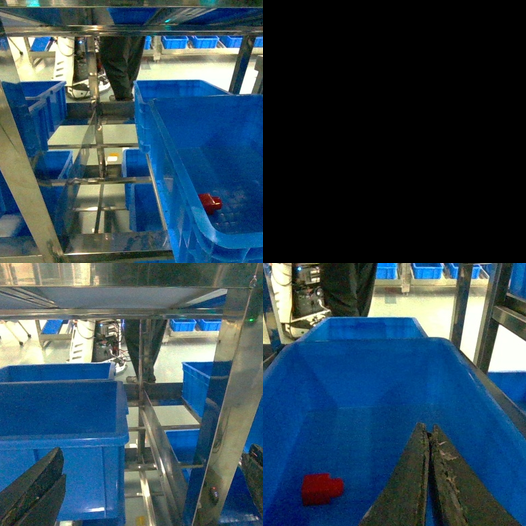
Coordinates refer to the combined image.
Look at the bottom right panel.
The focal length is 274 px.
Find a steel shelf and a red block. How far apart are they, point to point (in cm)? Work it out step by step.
Steel shelf: at (485, 321), depth ≈ 96.1 cm
Red block: at (320, 488), depth ≈ 37.9 cm
Difference in the image plane ≈ 54.1 cm
Depth difference = 96.1 − 37.9 = 58.2 cm
Straight-line distance = √(difference in the image plane² + depth difference²) = √(54.1² + 58.2²) = 79.5 cm
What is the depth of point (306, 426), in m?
0.549
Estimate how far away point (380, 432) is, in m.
0.551
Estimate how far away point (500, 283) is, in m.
0.886
